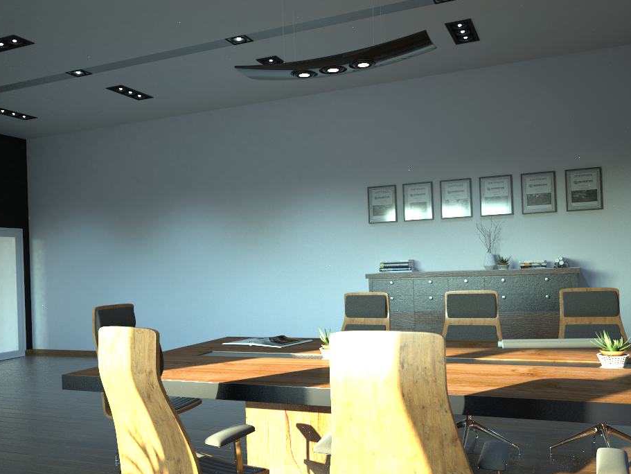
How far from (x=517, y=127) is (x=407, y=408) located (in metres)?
6.15

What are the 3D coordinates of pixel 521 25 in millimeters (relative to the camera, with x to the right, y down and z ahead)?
(2088, -2139, 6368)

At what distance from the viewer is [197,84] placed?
25.9 feet

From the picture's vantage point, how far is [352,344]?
2.08 meters

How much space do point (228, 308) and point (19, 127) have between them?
14.7ft

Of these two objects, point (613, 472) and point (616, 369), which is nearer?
point (613, 472)

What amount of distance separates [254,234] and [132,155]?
253cm

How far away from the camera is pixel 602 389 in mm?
2530

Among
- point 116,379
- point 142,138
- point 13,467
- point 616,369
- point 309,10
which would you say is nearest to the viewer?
point 116,379

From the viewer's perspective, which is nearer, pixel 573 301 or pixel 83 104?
pixel 573 301

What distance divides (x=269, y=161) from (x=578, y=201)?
13.3 ft

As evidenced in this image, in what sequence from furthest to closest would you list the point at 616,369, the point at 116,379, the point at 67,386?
the point at 67,386
the point at 616,369
the point at 116,379

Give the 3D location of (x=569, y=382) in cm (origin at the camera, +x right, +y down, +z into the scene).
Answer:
(111, 64, 269)

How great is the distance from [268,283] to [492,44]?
422 cm

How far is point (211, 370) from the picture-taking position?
3326 mm

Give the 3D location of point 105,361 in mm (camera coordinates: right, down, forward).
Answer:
(-897, 531, 2585)

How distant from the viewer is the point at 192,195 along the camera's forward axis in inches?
364

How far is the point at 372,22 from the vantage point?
20.0 ft

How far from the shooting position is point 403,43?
3463 mm

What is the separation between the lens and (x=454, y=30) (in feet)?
21.2

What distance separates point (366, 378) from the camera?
2.05 meters

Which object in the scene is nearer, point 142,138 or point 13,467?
point 13,467

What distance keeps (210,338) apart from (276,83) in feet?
12.4
